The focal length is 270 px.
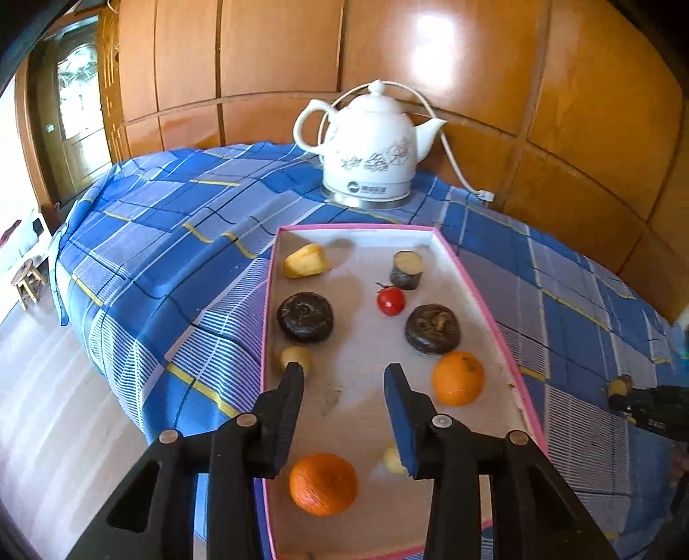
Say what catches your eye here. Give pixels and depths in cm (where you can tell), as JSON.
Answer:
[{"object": "small stool", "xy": [27, 280]}, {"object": "small yellowish fruit", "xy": [294, 358]}, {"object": "pink-rimmed tray", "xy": [482, 297]}, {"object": "small tomato", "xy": [391, 301], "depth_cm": 22.6}, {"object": "white ceramic kettle", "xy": [369, 151], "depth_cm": 32.0}, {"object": "cut brown cylinder", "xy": [406, 269], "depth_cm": 25.1}]

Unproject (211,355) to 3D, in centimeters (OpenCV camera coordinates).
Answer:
(-10.9, 4.6, 19.8)

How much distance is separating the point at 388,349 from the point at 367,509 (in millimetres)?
128

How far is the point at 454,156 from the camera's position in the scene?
444 mm

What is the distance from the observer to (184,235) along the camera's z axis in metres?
0.296

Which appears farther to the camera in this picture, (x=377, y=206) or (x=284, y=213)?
(x=377, y=206)

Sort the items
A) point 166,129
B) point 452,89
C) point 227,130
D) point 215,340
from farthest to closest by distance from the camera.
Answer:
point 166,129, point 227,130, point 452,89, point 215,340

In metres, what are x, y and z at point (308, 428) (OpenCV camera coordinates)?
(-0.023, 0.088, 0.165)

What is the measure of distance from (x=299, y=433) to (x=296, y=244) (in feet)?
0.661

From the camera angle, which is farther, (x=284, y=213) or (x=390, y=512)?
(x=284, y=213)

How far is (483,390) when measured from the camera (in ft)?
0.619

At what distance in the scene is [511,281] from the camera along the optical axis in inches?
11.72

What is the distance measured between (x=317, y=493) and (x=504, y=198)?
1.899 ft

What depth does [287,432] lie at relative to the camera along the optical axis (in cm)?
8.0

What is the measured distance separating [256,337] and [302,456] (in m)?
0.099

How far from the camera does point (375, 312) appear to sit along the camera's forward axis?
240 mm

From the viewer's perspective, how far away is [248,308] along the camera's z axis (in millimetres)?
220

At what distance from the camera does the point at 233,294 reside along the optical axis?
0.811 ft
